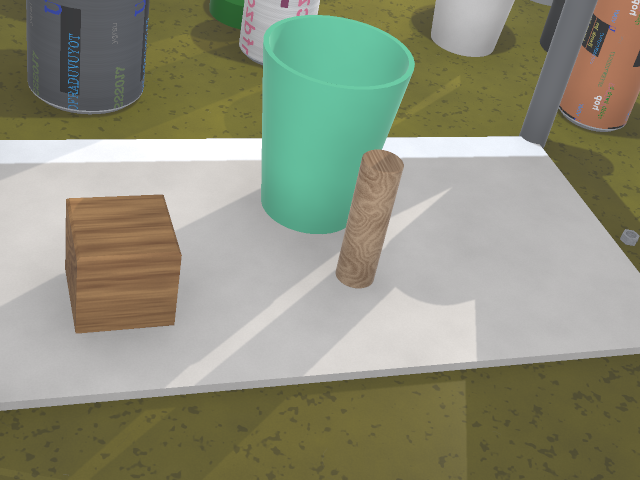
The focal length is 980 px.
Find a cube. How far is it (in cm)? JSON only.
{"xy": [121, 263], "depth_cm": 43.9}
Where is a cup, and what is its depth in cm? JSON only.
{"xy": [324, 115], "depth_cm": 49.3}
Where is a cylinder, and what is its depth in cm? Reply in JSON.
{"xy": [369, 217], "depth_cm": 49.1}
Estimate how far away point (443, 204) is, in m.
0.60
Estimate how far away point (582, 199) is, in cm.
63.8
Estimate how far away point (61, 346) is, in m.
0.45
